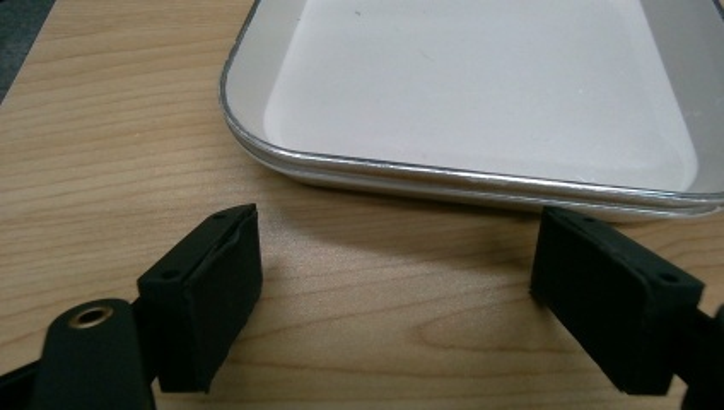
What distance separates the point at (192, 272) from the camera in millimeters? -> The depth is 64mm.
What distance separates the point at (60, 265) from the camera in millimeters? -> The depth is 108mm.
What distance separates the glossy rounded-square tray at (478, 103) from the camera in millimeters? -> The depth is 128mm.
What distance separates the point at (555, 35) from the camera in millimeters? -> The depth is 144mm.
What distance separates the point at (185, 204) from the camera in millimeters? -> The depth is 117mm.
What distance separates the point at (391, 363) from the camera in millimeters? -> The depth is 94mm.
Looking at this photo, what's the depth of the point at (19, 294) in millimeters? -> 104mm, roughly.
